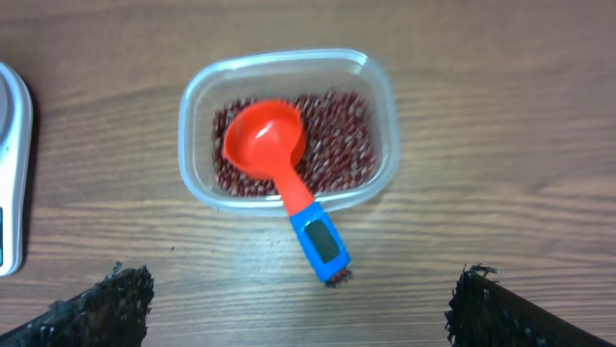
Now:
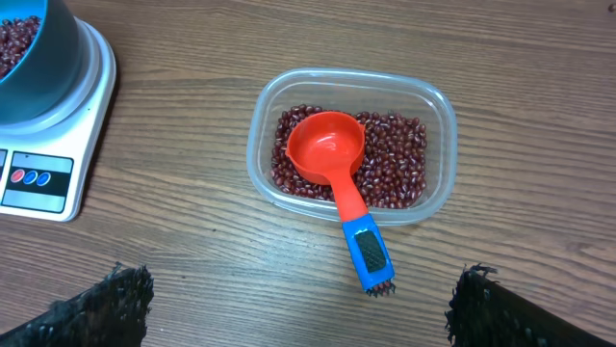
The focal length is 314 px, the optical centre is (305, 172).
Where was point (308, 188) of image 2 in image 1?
[257, 185]
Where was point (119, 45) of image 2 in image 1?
[30, 74]
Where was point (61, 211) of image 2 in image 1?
[1, 264]
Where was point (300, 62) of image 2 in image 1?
[229, 55]
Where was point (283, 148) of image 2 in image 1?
[223, 150]
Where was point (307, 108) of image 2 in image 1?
[241, 102]
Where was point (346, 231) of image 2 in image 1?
[294, 225]
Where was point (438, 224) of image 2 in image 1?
[398, 194]
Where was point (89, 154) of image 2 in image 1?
[20, 197]
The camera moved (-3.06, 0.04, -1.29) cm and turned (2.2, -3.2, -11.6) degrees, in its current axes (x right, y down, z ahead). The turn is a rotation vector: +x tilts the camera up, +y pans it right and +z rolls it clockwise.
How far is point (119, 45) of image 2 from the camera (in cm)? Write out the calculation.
In image 1: (30, 74)
Lens distortion: small
Without the rotation = (30, 74) rotated by (-2.2, 3.2, 11.6) degrees = (85, 43)
Disparity in x = 85 - 119 = -34 px
Pixels from centre = 85 - 305 = -220 px
Depth = (focal length * move right - pixels from centre * move ahead) / disparity = (314 * (-3.06) - (-220) * (-1.29)) / (-34) = (-960.84 - 283.8) / (-34) = -1244.64 / (-34) = 36.6 cm
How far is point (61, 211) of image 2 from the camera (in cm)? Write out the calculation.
In image 1: (1, 264)
Lens distortion: small
Without the rotation = (1, 264) rotated by (-2.2, 3.2, 11.6) degrees = (18, 213)
Disparity in x = 18 - 61 = -43 px
Pixels from centre = 18 - 305 = -287 px
Depth = (focal length * move right - pixels from centre * move ahead) / disparity = (314 * (-3.06) - (-287) * (-1.29)) / (-43) = (-960.84 - 370.23) / (-43) = -1331.07 / (-43) = 31.0 cm
